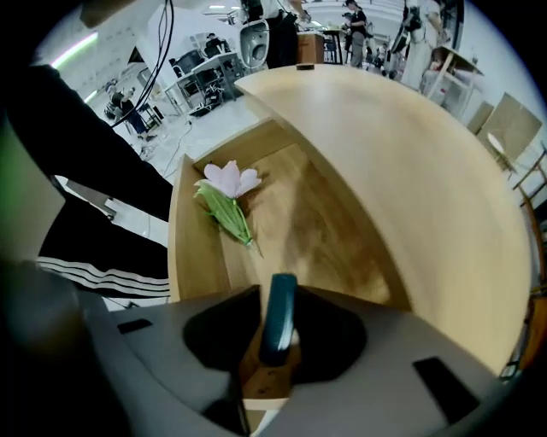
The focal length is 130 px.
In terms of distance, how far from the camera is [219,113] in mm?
1404

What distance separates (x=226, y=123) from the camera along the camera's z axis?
116.4 centimetres

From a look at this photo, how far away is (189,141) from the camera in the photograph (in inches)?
45.55

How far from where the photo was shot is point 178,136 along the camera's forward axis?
1.345 m

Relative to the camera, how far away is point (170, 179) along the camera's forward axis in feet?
2.913

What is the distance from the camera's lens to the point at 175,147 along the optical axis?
1180 mm

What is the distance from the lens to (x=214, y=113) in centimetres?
143.3

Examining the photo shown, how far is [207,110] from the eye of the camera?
150.9 cm

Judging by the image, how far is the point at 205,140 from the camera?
41.85 inches
